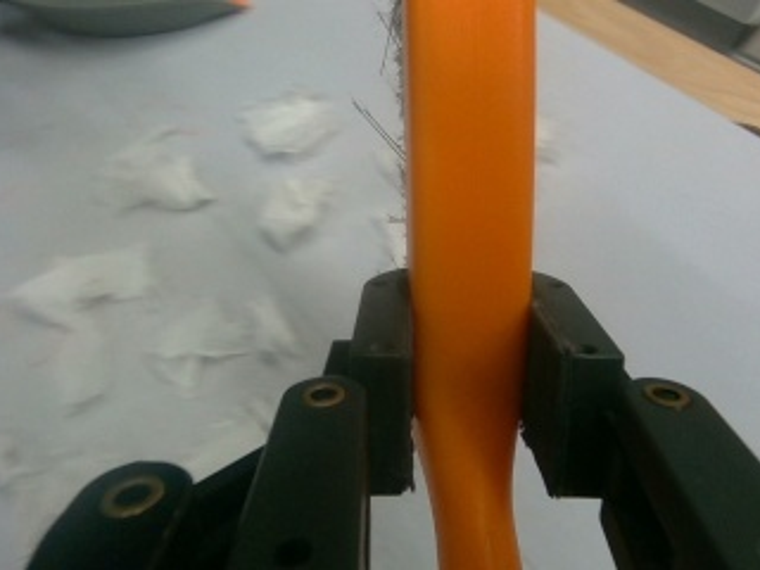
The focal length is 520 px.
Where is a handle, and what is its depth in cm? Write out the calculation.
Pixel: (469, 179)
Edges: (412, 285), (530, 285)
Size in pixels = 530 - 412 = 118 px
Real size ≈ 2.1 cm
Depth = focal length × real size / size in pixels = 520 × 2.1 / 118 = 9.3 cm
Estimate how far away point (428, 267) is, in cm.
8.9
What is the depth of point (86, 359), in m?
0.23
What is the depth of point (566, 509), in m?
0.21
